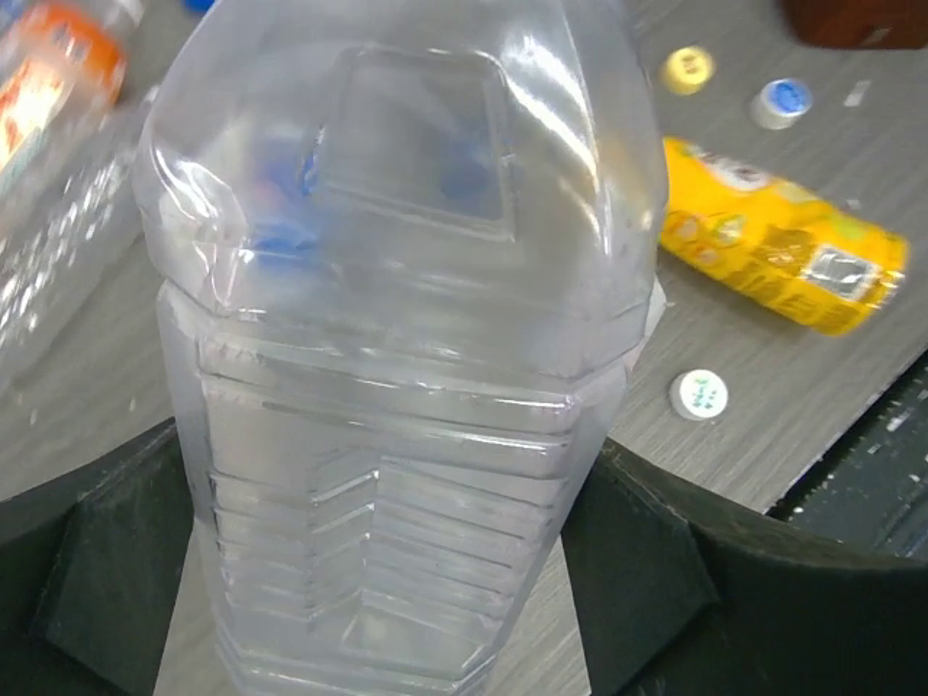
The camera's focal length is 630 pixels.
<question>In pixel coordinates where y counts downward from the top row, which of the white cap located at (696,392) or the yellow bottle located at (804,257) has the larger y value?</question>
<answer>the white cap</answer>
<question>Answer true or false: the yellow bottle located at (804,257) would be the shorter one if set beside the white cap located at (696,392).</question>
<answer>false</answer>
